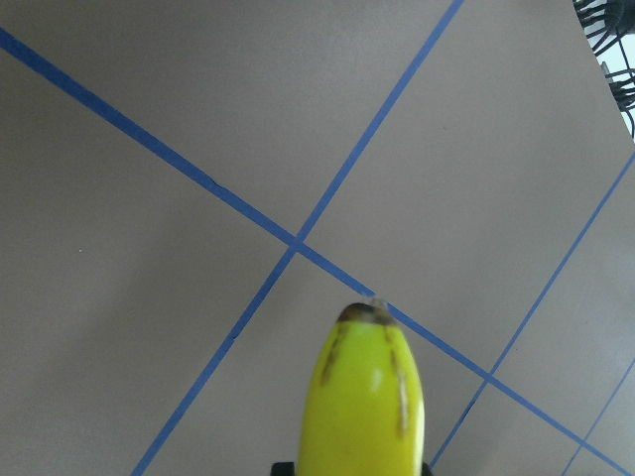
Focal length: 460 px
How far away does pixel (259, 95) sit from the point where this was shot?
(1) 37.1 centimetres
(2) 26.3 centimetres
1
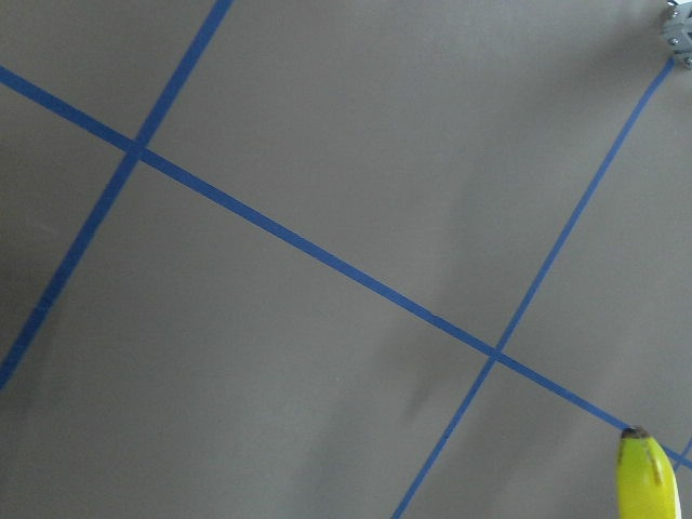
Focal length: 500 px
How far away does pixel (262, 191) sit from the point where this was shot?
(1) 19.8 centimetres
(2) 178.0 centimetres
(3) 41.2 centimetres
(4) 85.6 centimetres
3
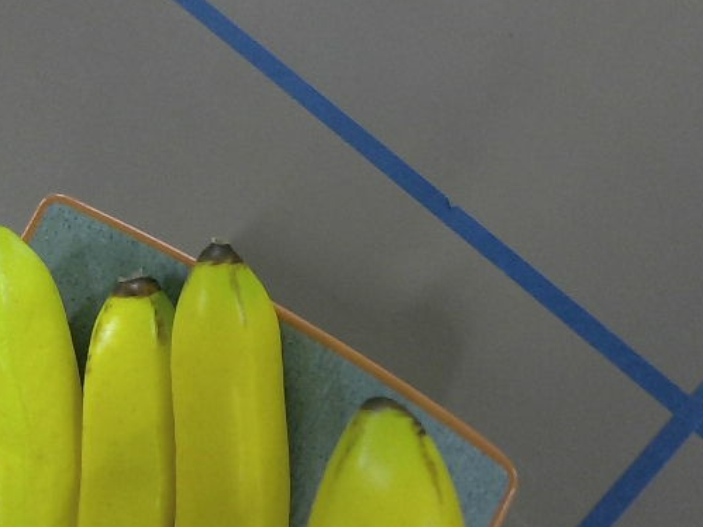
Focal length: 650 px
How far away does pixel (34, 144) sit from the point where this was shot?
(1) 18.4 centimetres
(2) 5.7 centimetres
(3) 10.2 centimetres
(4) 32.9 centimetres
4
